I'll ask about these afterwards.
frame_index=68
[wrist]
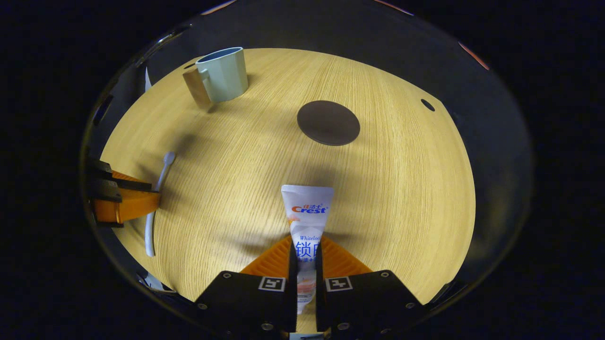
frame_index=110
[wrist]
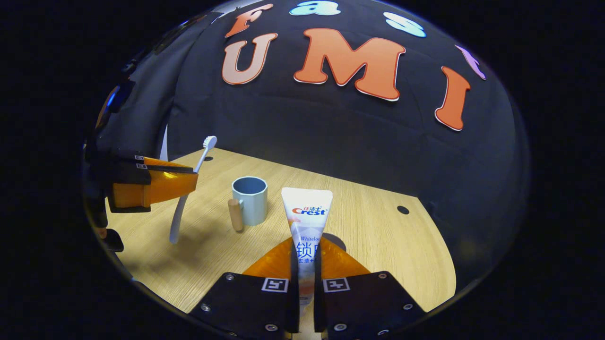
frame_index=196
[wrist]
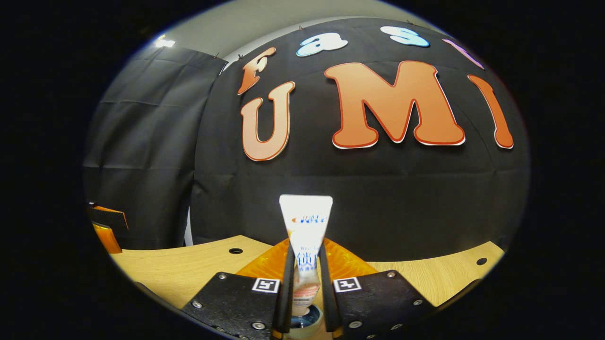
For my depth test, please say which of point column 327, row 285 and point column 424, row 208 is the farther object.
point column 424, row 208
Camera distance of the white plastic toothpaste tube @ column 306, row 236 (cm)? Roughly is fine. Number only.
11
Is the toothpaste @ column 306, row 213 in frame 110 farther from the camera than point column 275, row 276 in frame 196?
yes
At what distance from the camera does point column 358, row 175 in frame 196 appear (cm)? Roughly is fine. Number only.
36
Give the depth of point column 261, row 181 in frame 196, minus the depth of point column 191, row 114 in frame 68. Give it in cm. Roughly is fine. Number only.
35
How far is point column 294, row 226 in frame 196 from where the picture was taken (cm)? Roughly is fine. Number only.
11
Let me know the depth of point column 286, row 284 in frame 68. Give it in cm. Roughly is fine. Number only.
6
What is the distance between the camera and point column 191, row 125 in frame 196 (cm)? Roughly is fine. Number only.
62
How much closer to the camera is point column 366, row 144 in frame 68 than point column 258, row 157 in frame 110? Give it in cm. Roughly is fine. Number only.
48
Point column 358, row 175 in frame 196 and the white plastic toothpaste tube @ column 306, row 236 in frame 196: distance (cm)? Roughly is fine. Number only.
29
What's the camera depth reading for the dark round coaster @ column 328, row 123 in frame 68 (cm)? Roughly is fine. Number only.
19
